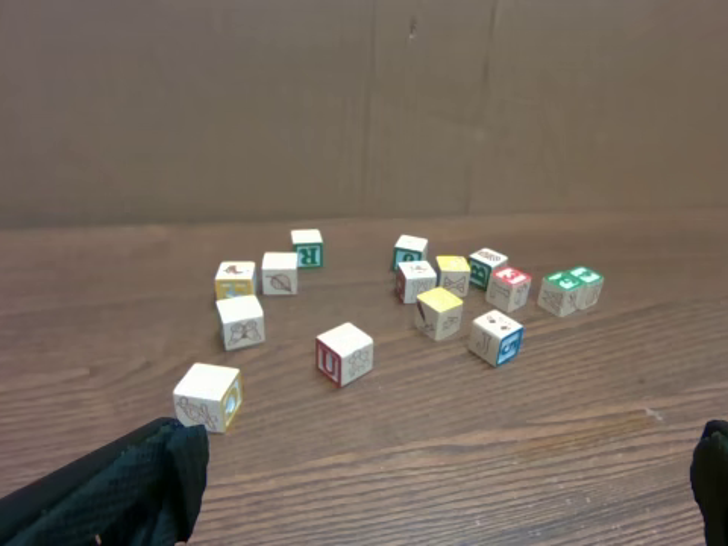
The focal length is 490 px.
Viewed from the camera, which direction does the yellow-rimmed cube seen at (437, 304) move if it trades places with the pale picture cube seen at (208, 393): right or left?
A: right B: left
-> B
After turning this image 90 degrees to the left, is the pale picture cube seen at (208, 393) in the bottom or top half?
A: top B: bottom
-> B
